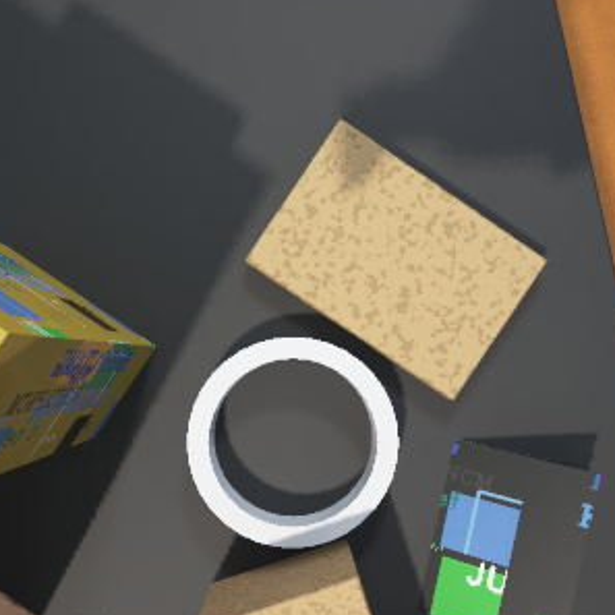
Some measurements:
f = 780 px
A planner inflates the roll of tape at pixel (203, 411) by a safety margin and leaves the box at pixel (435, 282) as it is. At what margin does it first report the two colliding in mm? ~9 mm
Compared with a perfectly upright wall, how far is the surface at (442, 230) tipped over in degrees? ~90°
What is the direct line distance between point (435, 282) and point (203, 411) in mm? ~121 mm
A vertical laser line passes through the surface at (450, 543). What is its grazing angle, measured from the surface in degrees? ~61°
